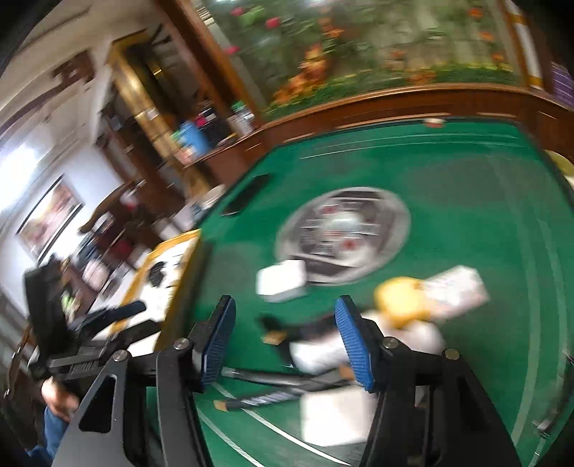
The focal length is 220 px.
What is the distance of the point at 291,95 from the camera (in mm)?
1206

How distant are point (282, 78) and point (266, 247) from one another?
1.332 m

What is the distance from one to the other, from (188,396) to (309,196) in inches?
15.16

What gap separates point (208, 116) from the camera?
5.500 feet

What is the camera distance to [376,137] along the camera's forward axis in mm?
473

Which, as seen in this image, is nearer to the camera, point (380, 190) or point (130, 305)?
point (130, 305)

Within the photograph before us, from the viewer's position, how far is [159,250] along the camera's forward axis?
18.33 inches

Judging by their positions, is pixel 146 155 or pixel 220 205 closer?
pixel 220 205

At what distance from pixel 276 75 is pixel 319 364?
154.8 cm

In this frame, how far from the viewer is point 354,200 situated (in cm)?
33.4

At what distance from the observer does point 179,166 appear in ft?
7.007

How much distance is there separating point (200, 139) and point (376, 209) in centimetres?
182.4

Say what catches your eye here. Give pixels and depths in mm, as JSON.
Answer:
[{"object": "black pen", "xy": [272, 377], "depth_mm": 182}, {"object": "yellow-capped bottle", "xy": [401, 298], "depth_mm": 158}, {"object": "white adapter", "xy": [282, 280], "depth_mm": 250}, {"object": "white box", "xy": [337, 416], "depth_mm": 123}]

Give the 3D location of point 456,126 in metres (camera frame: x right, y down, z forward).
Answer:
(0.405, -0.274, 0.353)

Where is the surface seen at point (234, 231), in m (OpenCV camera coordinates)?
(-0.106, -0.021, 0.442)

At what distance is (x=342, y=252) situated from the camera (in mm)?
272

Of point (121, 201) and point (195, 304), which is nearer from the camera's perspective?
point (195, 304)

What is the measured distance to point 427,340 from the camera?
126mm
